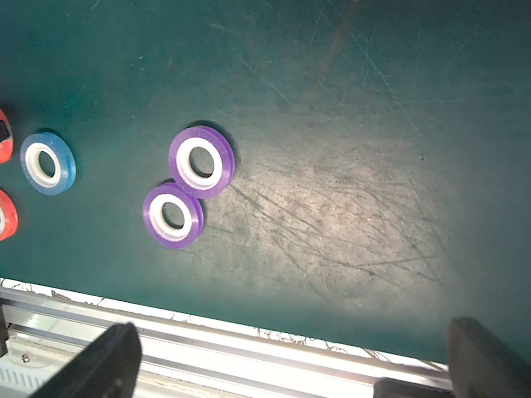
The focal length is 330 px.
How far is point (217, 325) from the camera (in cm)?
30.0
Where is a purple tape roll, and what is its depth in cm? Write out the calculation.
Position in the image: (200, 136)
Edges: (202, 126), (202, 198)
Size in the image = 198 - 126 = 72 px
Real size ~ 5.4 cm
Depth = focal length * real size / size in the image = 330 * 5.4 / 72 = 24.8 cm
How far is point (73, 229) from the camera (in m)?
0.32
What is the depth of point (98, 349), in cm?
8.1
